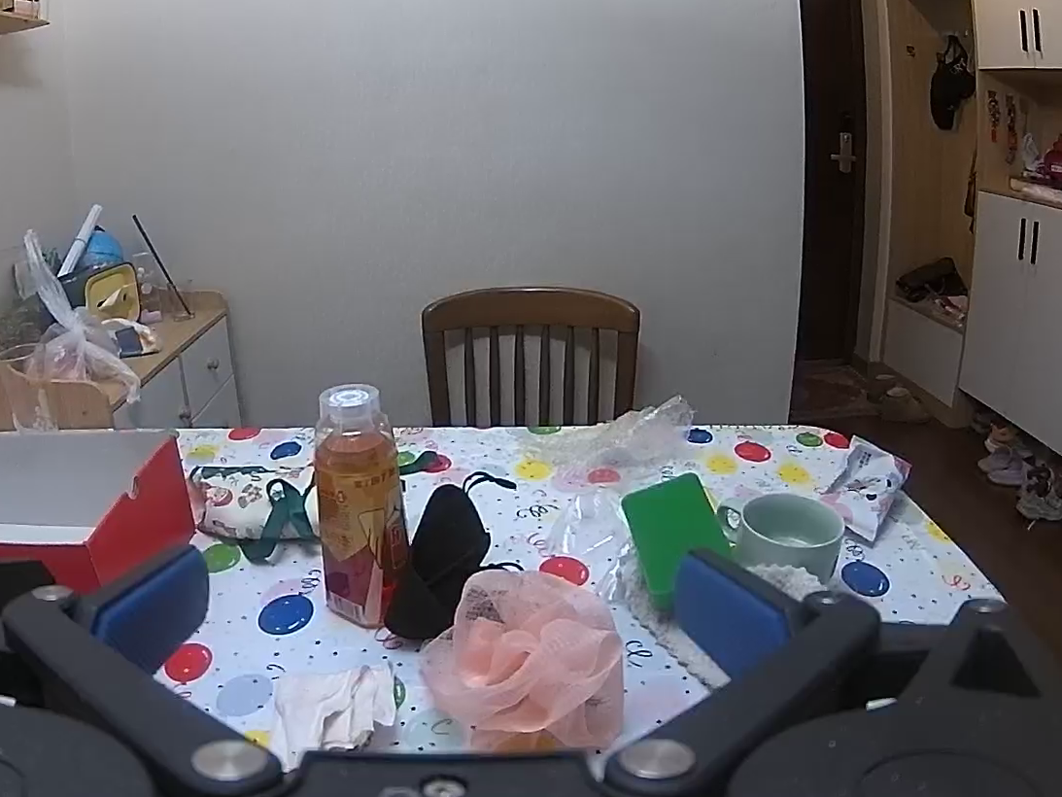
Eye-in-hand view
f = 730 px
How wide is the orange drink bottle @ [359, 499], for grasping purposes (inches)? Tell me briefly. I'd say 2.7 inches.
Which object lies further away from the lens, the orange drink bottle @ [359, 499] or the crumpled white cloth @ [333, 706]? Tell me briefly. That's the orange drink bottle.
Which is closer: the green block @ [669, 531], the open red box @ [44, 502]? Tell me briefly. That would be the green block.
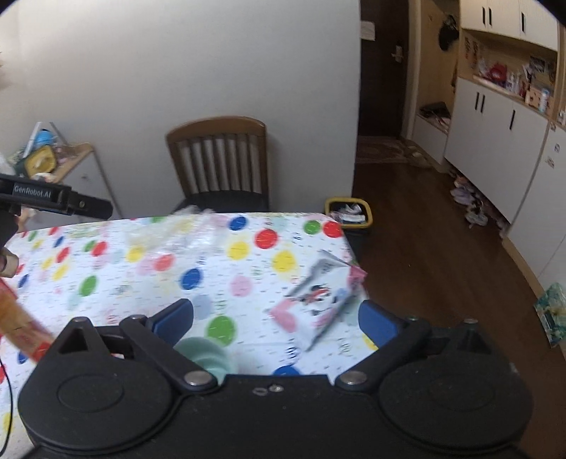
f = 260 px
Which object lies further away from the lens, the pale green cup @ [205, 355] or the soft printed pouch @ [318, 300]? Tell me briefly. That's the soft printed pouch.
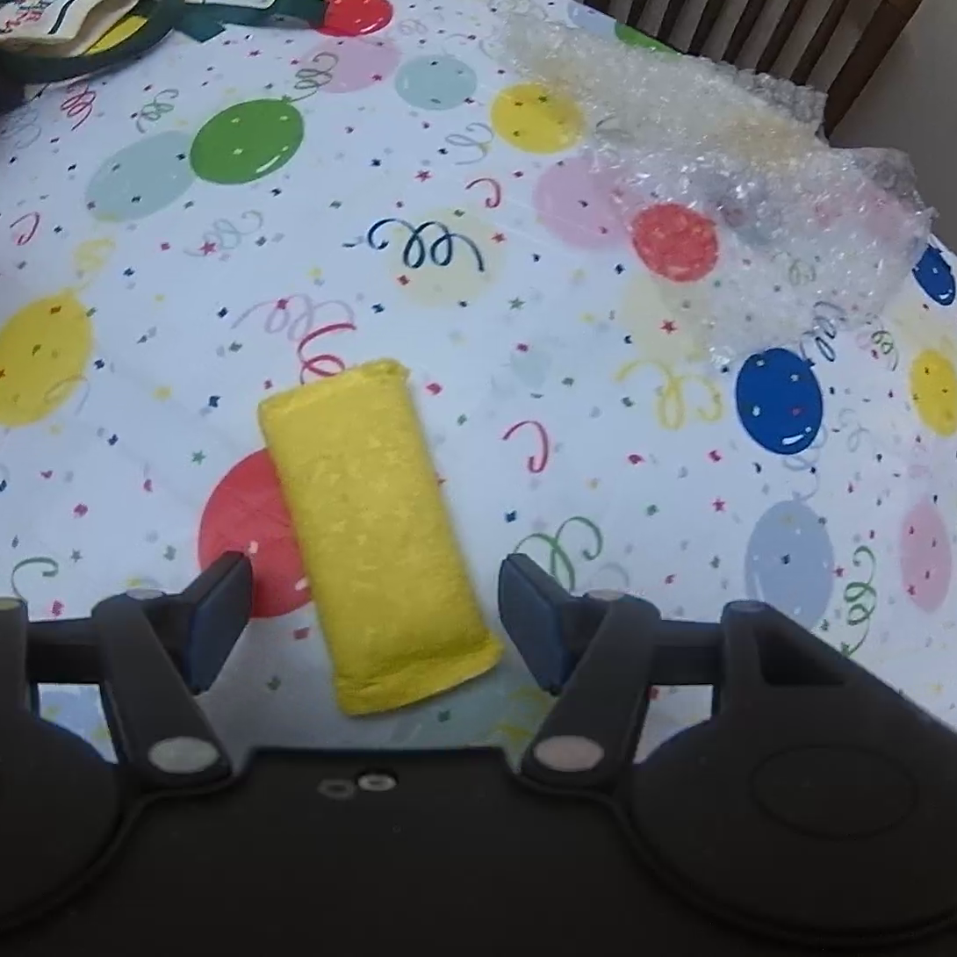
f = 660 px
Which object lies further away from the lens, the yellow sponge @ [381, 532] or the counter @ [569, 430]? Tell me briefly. That's the counter.
